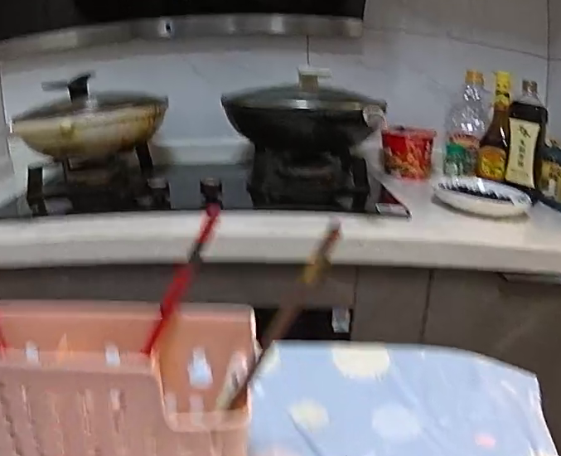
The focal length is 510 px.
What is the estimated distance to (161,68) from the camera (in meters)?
1.22

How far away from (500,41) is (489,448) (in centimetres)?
115.0

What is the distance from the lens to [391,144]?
45.91 inches

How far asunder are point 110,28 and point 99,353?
1027mm

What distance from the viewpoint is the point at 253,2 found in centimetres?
110.7

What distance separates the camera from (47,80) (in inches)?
47.55

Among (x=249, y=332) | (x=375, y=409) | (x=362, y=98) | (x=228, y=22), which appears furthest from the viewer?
(x=228, y=22)

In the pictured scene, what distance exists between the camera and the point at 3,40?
3.618 ft

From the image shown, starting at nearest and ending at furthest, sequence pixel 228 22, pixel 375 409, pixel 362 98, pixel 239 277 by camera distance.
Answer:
pixel 375 409
pixel 239 277
pixel 362 98
pixel 228 22

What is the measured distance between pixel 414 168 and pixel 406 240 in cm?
45.4

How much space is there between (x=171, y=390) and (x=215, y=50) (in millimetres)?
1046

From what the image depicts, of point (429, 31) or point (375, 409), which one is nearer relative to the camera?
point (375, 409)

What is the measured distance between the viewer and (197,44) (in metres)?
1.21

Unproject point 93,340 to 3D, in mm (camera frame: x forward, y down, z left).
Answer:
(316, 71, 123)

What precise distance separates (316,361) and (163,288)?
1.101 ft

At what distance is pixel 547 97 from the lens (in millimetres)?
1259

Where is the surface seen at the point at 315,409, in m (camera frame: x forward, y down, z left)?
(0.447, 0.163, -0.034)

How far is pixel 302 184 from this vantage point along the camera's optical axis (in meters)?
0.99

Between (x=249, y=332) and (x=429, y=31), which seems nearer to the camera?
(x=249, y=332)

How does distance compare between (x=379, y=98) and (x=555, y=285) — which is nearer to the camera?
(x=555, y=285)

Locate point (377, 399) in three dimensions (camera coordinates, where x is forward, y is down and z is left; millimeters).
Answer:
(467, 159, -96)

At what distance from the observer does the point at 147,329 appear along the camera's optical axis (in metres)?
0.31

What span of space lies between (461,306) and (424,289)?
7.3cm
